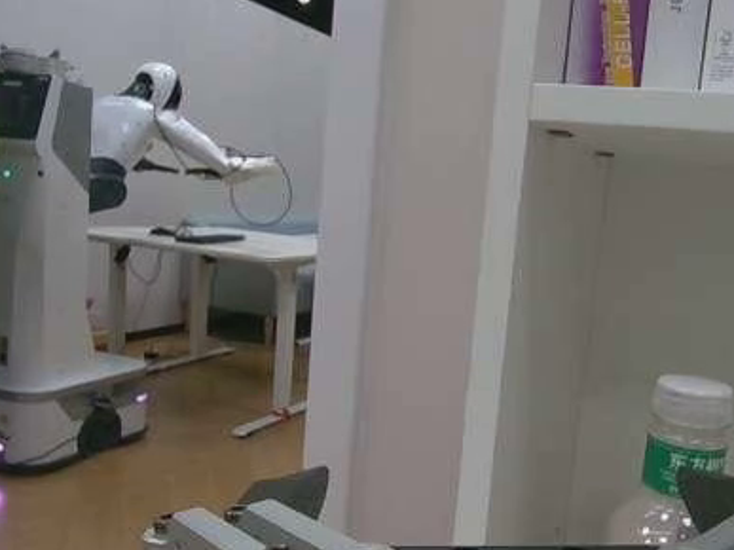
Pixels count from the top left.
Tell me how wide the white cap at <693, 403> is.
~2.6 cm
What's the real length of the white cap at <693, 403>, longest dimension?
~3.9 cm
